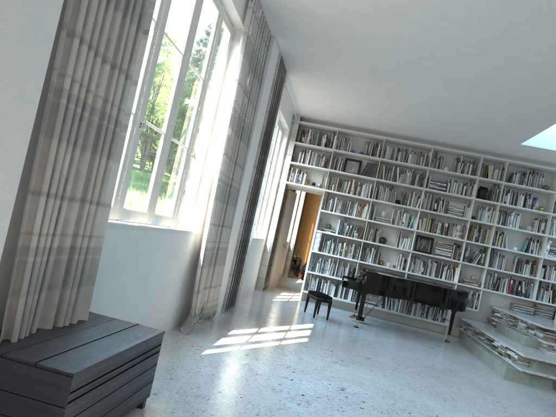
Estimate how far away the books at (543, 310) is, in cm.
812.8
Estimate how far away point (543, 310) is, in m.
8.122
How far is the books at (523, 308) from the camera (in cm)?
817.0
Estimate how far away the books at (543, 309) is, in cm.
812.7
